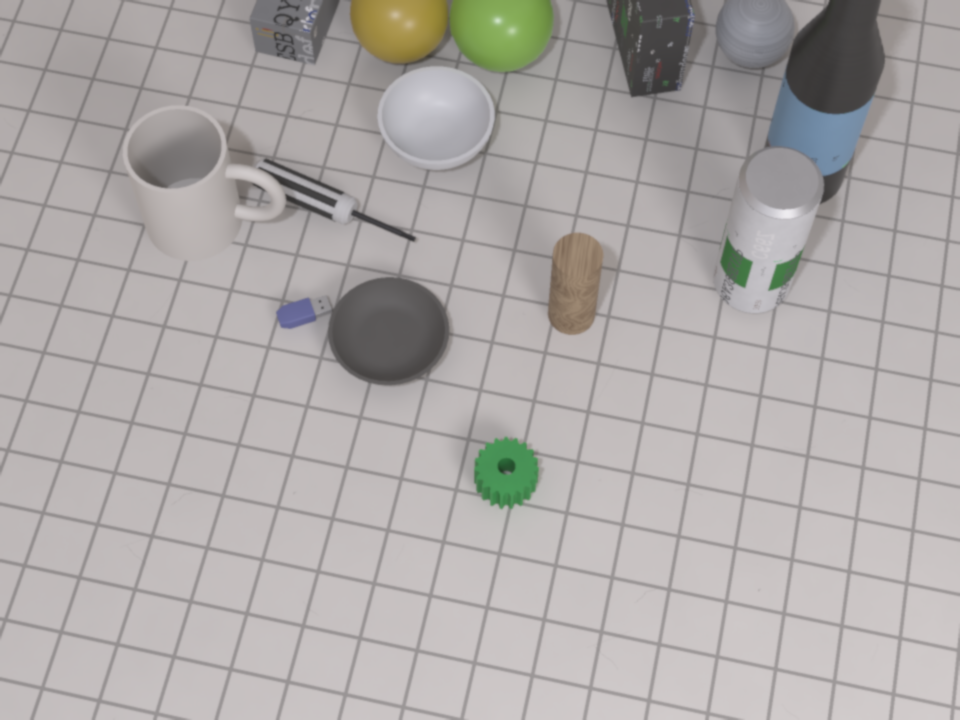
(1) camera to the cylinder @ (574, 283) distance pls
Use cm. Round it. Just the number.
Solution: 112
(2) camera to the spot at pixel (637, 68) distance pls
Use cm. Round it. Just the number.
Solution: 124
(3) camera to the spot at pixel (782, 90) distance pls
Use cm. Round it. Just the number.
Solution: 115
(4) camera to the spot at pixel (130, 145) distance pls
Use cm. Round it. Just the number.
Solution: 115
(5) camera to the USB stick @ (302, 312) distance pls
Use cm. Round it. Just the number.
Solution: 118
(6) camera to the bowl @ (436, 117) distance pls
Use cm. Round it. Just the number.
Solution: 126
